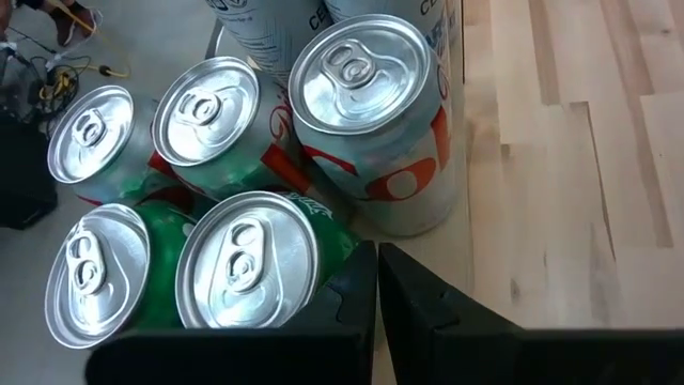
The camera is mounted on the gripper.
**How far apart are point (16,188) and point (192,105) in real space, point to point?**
220.8 cm.

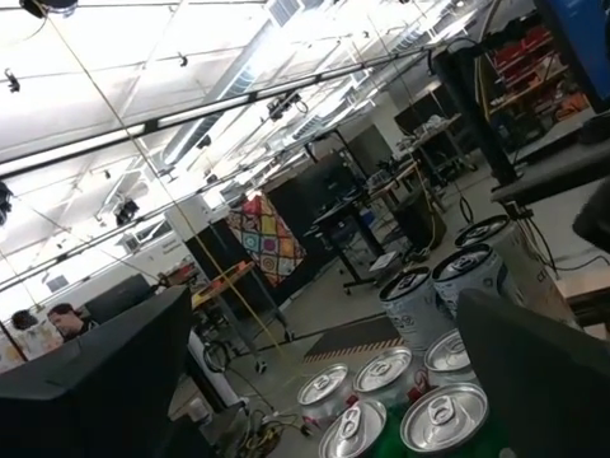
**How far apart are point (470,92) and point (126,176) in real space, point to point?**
450.9 cm.

